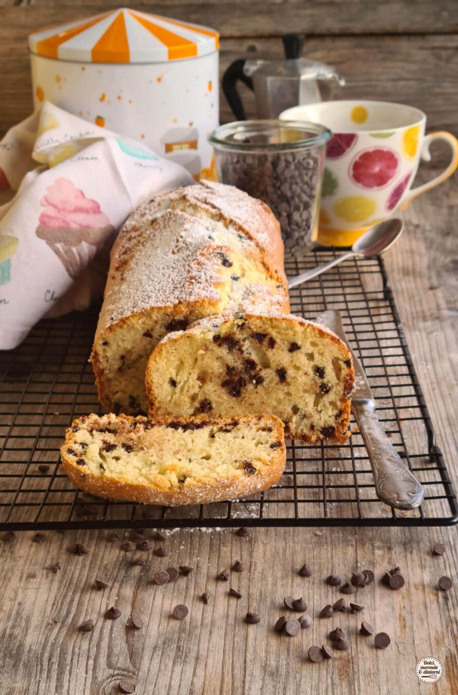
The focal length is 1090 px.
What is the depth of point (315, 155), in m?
0.801
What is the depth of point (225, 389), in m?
0.635
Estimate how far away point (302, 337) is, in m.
0.624
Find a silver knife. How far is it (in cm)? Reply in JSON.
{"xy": [374, 435], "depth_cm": 61.0}
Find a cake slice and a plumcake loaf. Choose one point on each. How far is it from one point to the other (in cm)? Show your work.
Cake slice: pixel (173, 458), depth ≈ 58.9 cm
Plumcake loaf: pixel (181, 279), depth ≈ 65.7 cm
Gap across the image ≈ 10.1 cm
Depth gap = 65.7 − 58.9 = 6.8 cm
Total distance = √(gap across the image² + depth gap²) = √(10.1² + 6.8²) = 12.2 cm
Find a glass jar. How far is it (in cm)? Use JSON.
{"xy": [276, 170], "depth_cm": 79.2}
